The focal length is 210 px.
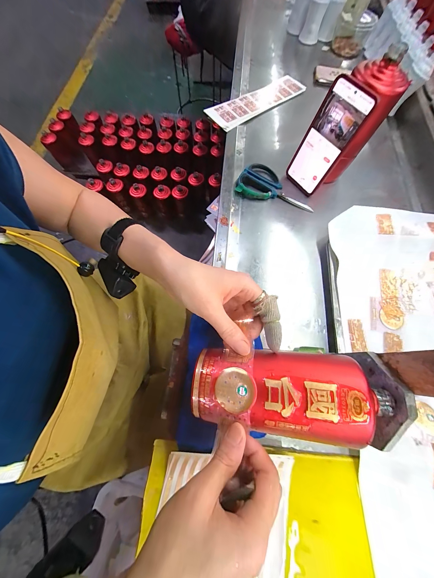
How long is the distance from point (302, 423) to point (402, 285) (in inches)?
13.52

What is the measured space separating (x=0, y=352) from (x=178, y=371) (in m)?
0.189

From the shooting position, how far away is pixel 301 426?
0.189m

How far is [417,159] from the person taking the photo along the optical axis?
540 millimetres

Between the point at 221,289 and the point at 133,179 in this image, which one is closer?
the point at 221,289

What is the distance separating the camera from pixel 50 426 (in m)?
0.139

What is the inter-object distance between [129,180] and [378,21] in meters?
1.061

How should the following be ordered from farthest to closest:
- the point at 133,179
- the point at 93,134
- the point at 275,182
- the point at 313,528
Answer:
the point at 93,134, the point at 133,179, the point at 275,182, the point at 313,528

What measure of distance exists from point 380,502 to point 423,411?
0.445 ft

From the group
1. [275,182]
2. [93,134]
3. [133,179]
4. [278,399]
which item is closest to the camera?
[278,399]

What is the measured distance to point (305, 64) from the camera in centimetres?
70.6

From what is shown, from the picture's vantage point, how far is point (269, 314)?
0.753ft

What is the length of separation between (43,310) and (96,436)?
24.5 cm

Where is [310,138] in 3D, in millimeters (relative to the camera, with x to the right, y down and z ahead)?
(177, -282, 391)

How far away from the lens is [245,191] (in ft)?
1.423

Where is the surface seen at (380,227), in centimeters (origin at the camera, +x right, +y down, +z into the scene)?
(30.6, -11.6, 39.0)

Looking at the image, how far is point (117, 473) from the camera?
1.114 ft

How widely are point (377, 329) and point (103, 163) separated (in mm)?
1256

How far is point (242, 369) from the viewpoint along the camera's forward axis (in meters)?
0.210

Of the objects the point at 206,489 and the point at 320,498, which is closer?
the point at 206,489

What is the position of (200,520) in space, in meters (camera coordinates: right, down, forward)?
(-0.011, 0.162, 0.146)

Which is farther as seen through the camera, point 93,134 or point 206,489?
point 93,134

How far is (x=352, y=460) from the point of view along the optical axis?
285 mm
